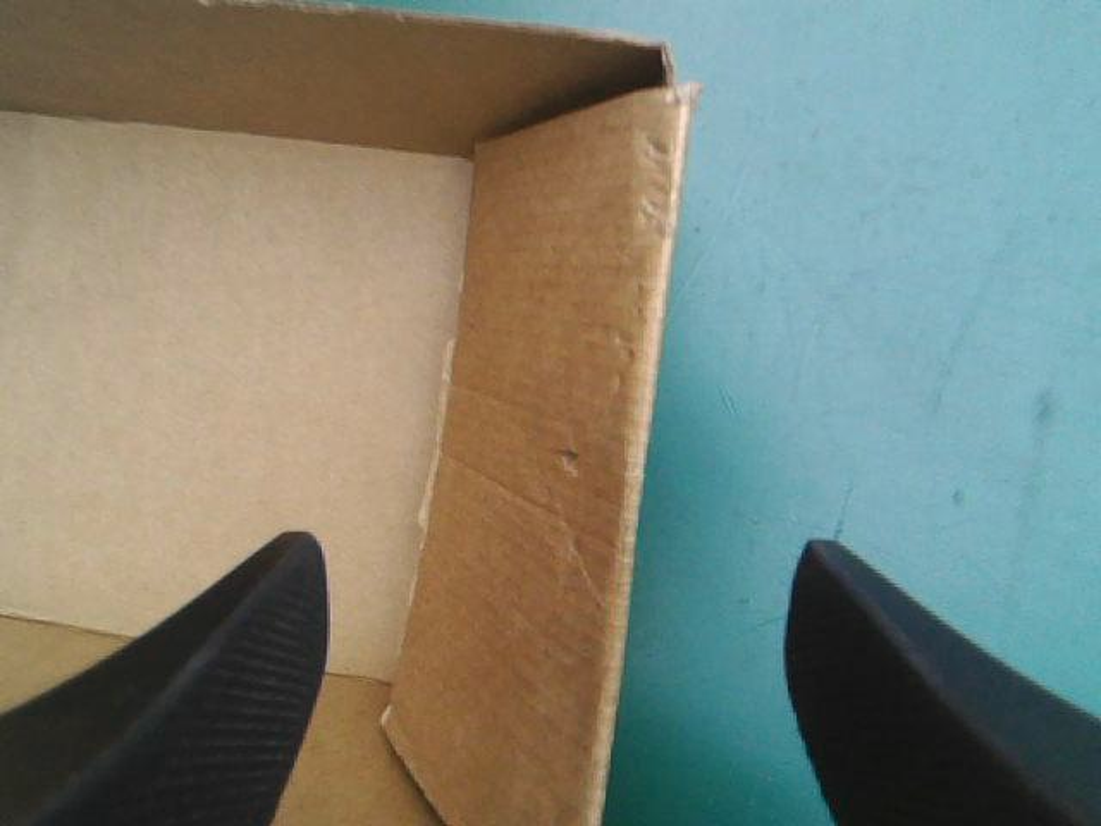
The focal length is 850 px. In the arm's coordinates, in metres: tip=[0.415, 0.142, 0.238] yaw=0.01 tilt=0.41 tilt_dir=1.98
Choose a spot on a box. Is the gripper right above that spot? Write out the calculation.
Box: pixel (334, 257)
Where the gripper would land: (593, 536)
Offset right in the picture ≈ -0.099 m
Offset up in the picture ≈ 0.071 m
Picture right, in the arm's axes = (cos(yaw), sin(yaw)) = (cos(0.01), sin(0.01)) = (1.000, 0.010)
Picture up, in the arm's axes = (-sin(yaw), cos(yaw)) = (-0.010, 1.000)
Move = offset right × picture right + offset up × picture up = -0.099 × (1.000, 0.010) + 0.071 × (-0.010, 1.000) = (-0.100, 0.070) m
Goal = tip + move = (0.415, 0.142) + (-0.100, 0.070) = (0.315, 0.212) m
Distance to move = √((-0.100)² + 0.070²) = 0.122 m
Lined up (within 0.02 m)? 0.122 ≥ 0.02, so no
